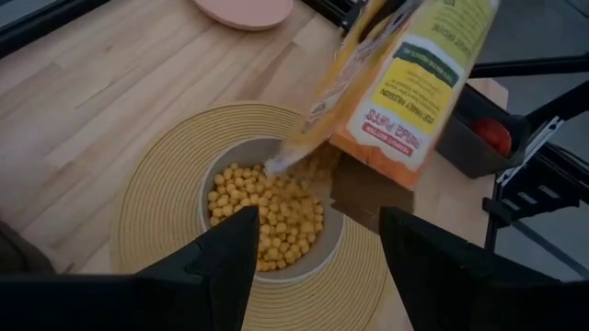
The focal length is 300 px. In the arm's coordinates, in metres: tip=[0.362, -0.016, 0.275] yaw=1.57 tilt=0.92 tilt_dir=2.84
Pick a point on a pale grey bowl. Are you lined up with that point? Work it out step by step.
Pale grey bowl: at (250, 152)
Where the gripper would land if lowered straight down: (217, 299)
Gap right in the image ≈ 0.010 m
Gap up in the image ≈ 0.160 m
Image right, in the arm's axes = (cos(yaw), sin(yaw)) = (cos(1.57), sin(1.57)) = (0.001, 1.000)
Image up, in the arm's axes = (-sin(yaw), cos(yaw)) = (-1.000, 0.001)
Move = gap right × image right + gap up × image up = 0.010 × (0.001, 1.000) + 0.160 × (-1.000, 0.001) = (-0.160, 0.010) m
Goal = tip + move = (0.362, -0.016) + (-0.160, 0.010) = (0.202, -0.006) m
Distance to move = √((-0.160)² + 0.010²) = 0.160 m
Lined up (within 0.02 m)? 0.160 ≥ 0.02, so no
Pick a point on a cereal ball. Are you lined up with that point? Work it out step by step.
Cereal ball: at (219, 179)
Where the gripper would land if lowered straight down: (217, 299)
Gap right in the image ≈ -0.022 m
Gap up in the image ≈ 0.117 m
Image right, in the arm's axes = (cos(yaw), sin(yaw)) = (cos(1.57), sin(1.57)) = (0.001, 1.000)
Image up, in the arm's axes = (-sin(yaw), cos(yaw)) = (-1.000, 0.001)
Move = gap right × image right + gap up × image up = -0.022 × (0.001, 1.000) + 0.117 × (-1.000, 0.001) = (-0.117, -0.022) m
Goal = tip + move = (0.362, -0.016) + (-0.117, -0.022) = (0.245, -0.038) m
Distance to move = √((-0.117)² + (-0.022)²) = 0.119 m
Lined up (within 0.02 m)? 0.119 ≥ 0.02, so no
